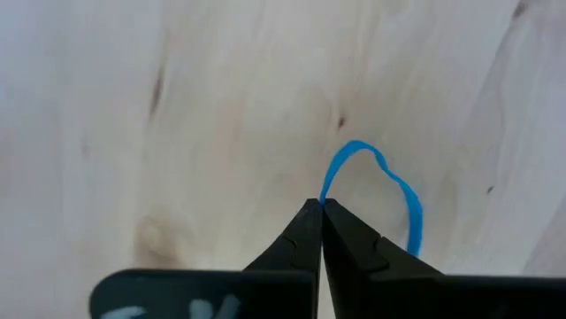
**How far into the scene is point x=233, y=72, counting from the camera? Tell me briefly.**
Maybe 5 in.

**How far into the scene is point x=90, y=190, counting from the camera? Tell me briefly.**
Maybe 6 in.

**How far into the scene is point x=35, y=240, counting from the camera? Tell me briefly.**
Maybe 6 in.

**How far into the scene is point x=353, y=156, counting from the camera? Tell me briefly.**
Maybe 5 in.

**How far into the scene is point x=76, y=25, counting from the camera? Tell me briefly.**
Maybe 5 in.

